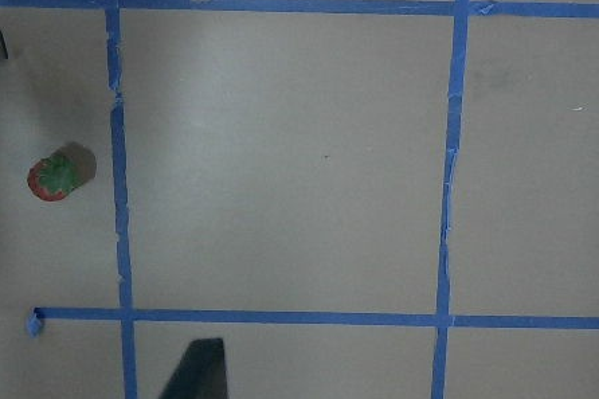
left or right to line up w/ the strawberry at column 54, row 178? Answer in JSON.

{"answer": "left"}

Distance the end effector must still advance to draw level with the strawberry at column 54, row 178 in m? Answer in JSON.

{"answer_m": 0.269}

